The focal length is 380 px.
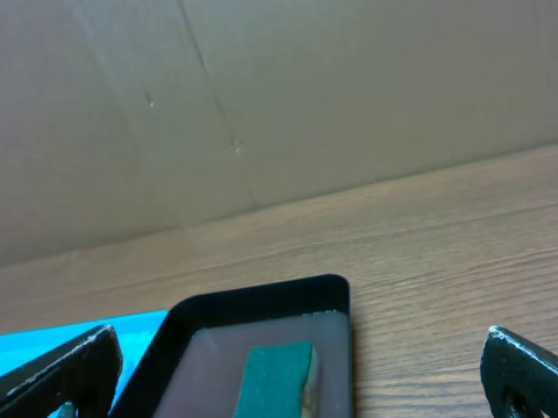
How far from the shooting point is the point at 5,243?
0.773 m

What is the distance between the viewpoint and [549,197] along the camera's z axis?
0.429m

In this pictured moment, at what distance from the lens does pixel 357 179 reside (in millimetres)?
612

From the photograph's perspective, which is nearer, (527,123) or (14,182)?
(527,123)

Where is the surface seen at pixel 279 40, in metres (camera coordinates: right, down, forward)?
(0.002, -0.237, 0.526)

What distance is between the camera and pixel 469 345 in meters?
0.290

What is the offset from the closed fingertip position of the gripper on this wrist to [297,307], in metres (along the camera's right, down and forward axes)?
(0.014, 0.064, 0.282)

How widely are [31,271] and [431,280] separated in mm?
712

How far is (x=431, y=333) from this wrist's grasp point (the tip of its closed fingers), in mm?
260

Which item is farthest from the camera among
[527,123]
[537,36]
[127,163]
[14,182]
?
[14,182]

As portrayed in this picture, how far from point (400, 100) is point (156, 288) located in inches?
17.23

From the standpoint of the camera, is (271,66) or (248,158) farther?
(248,158)

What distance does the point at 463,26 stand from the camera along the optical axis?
48.7cm

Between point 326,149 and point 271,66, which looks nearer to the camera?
point 271,66

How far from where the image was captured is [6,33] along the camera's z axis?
1.866ft

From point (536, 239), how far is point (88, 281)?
0.617m

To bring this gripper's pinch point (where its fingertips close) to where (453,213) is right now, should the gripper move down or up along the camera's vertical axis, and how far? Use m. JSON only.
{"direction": "up", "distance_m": 0.029}

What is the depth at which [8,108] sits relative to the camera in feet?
2.058

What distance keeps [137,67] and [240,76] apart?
154mm

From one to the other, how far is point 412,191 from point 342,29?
249 millimetres

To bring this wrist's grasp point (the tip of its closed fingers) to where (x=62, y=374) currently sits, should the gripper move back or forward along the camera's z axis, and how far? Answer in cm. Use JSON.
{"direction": "back", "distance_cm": 2.0}

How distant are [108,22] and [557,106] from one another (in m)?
0.654

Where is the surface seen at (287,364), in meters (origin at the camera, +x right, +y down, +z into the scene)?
(0.007, 0.123, 0.299)

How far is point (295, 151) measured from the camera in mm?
602

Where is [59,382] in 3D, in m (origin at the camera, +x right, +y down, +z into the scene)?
(-0.042, 0.034, 0.075)

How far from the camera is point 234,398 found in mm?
316

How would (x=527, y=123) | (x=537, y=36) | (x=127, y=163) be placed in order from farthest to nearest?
(x=127, y=163) > (x=527, y=123) > (x=537, y=36)
